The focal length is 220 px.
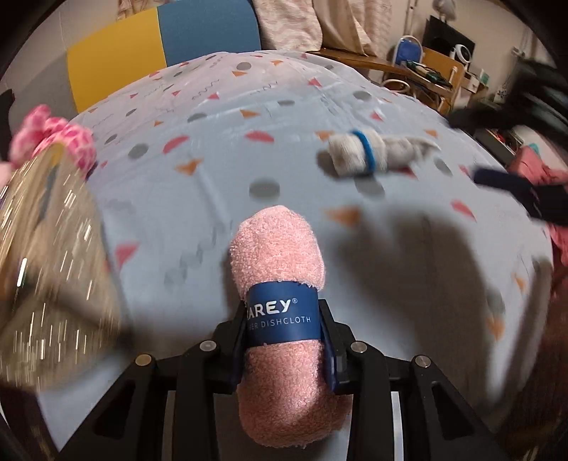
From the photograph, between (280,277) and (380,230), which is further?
(380,230)

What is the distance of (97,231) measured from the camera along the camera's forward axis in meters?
0.126

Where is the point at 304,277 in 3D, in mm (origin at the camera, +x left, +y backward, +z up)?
(-10, -96, -13)

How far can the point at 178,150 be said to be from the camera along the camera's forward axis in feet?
0.714

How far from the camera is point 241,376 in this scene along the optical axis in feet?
0.255

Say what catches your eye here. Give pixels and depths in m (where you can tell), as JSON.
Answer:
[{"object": "rolled pink dishcloth", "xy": [280, 270], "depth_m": 0.095}, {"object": "shiny silver container", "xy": [46, 262]}]

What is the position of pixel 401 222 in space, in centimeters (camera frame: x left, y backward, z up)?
(-10.4, -16.8, 2.1)

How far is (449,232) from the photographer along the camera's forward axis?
0.537 feet

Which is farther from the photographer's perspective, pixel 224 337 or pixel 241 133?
pixel 241 133

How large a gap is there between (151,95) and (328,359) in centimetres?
58.2

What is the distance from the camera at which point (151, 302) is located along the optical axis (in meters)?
0.127

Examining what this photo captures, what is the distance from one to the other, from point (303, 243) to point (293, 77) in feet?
1.223

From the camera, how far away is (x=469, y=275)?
13.8cm

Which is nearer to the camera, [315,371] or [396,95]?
[315,371]

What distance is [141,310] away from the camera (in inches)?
4.85

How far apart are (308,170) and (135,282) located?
18.0 centimetres

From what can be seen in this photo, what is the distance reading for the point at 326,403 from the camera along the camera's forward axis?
66 mm

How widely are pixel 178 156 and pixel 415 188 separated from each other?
0.864ft
